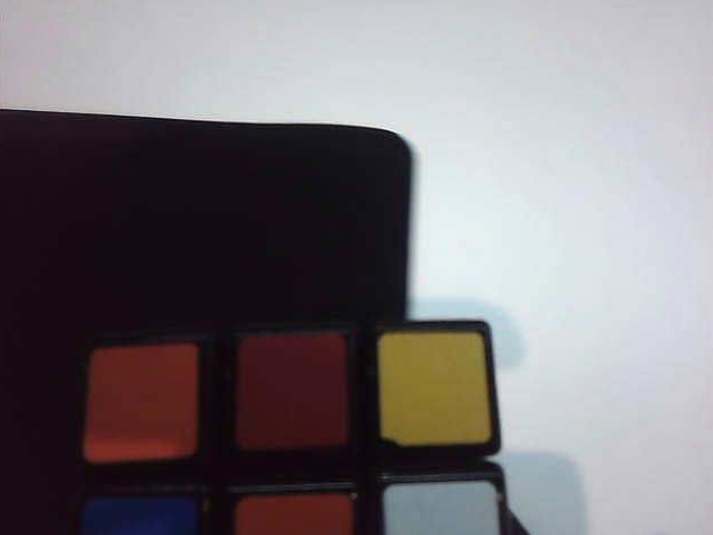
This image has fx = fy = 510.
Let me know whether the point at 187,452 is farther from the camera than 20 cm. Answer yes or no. No.
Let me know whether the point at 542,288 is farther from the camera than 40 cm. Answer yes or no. No.
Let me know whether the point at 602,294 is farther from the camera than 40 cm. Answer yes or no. No.
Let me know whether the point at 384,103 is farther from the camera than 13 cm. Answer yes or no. Yes.
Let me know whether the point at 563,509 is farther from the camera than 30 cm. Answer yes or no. No.
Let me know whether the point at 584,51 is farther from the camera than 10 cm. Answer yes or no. Yes.
